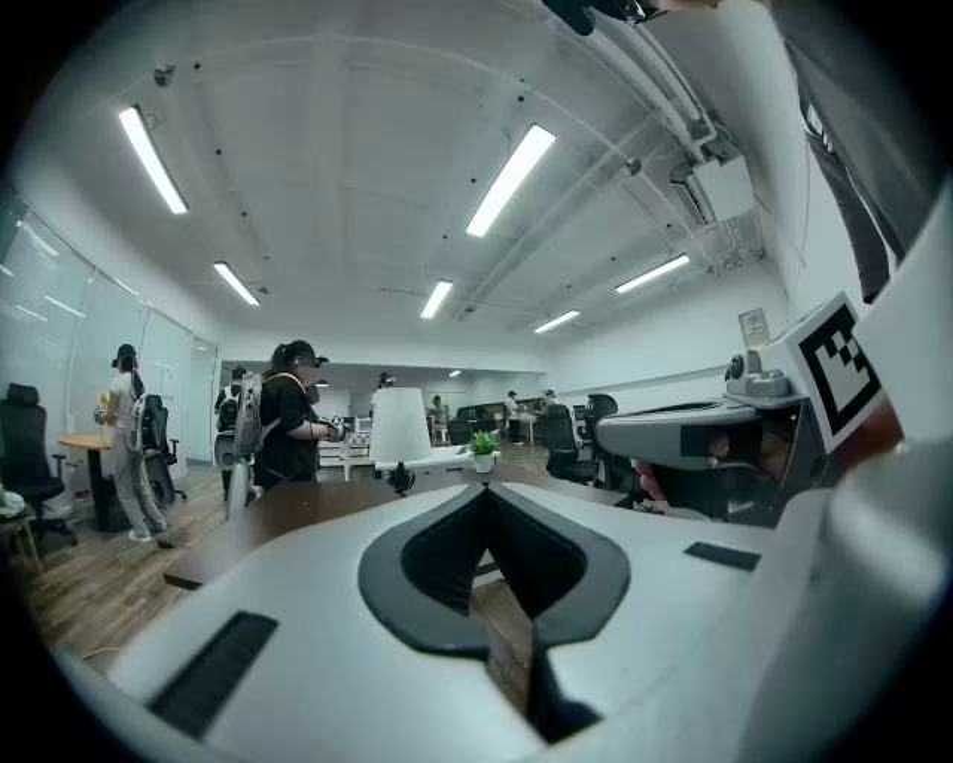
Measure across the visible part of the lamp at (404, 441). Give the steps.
True size ≈ 14.3 cm
Edge pixels: (371, 441), (429, 441)
Size in pixels = 429 − 371 = 58 px
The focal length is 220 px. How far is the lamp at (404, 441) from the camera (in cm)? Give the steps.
Depth = focal length × true size ÷ size in pixels = 220 × 14.3 ÷ 58 = 54.2 cm
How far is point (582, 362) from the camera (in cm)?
535.3
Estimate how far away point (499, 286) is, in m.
4.136
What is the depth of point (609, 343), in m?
4.747
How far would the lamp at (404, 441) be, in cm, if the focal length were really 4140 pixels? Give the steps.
Depth = focal length × true size ÷ size in pixels = 4140 × 14.3 ÷ 58 = 1020.7 cm
